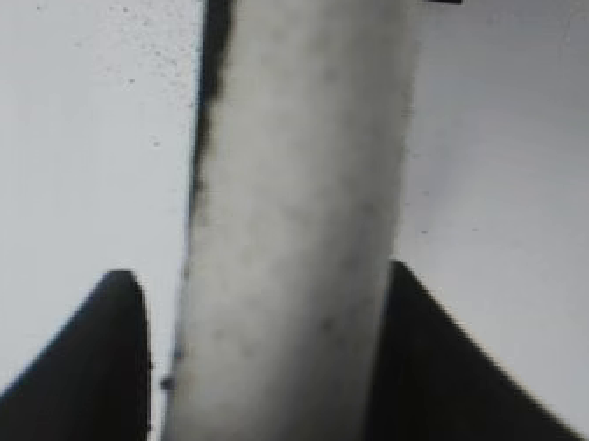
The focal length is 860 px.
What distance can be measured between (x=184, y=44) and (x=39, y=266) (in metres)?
0.084

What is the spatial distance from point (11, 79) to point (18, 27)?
15 millimetres

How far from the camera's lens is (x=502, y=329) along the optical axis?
10.30 inches

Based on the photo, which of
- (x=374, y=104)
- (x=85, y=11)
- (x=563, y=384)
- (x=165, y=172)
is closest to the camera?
(x=374, y=104)

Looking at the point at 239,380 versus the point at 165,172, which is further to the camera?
the point at 165,172

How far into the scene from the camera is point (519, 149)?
0.228 metres

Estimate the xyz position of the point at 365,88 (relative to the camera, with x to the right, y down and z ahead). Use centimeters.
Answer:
(0.6, -1.1, 7.3)

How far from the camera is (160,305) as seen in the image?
0.848ft

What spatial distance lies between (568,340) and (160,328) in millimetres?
122

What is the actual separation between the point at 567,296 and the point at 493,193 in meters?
0.043

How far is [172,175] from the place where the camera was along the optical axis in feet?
0.765

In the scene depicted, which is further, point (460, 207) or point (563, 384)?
point (563, 384)

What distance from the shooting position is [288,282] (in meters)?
0.079

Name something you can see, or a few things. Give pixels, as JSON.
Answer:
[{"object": "white knife handle", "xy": [305, 118]}]

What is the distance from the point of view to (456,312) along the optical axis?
258mm

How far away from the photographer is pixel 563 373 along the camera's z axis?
271mm

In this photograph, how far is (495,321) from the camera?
260 millimetres

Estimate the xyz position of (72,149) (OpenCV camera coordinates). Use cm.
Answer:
(-6.0, -1.9, 22.9)
